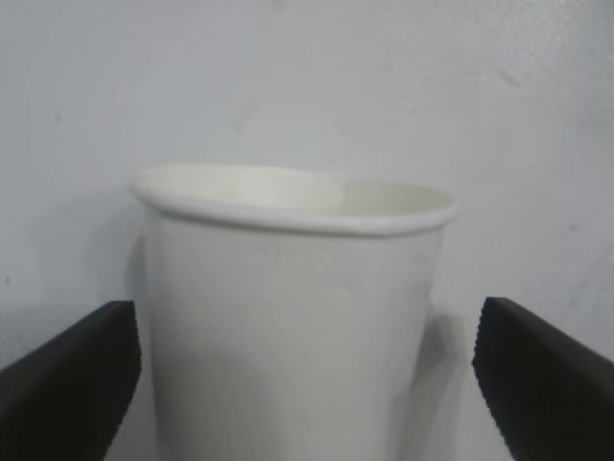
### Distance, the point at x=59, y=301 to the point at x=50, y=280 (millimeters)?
6

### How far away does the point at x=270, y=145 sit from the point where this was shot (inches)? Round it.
5

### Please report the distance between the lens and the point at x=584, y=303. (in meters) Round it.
0.13

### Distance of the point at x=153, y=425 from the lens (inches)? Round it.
5

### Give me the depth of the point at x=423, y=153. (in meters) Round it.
0.13

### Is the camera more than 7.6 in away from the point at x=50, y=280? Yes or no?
no

